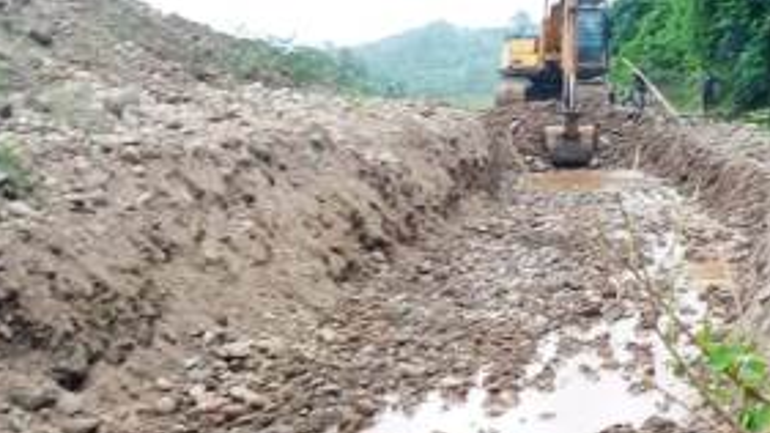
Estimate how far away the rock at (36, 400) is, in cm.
559.2
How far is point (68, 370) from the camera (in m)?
5.922
